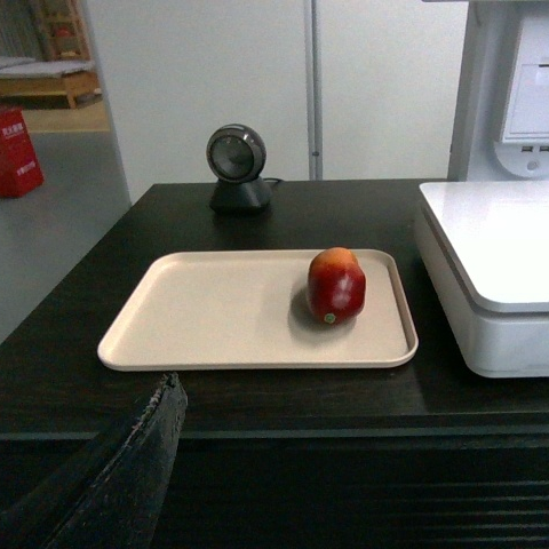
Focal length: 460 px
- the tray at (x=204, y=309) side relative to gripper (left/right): Left
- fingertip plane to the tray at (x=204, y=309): 342 mm
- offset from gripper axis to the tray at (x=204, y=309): 139 mm left / 209 mm down
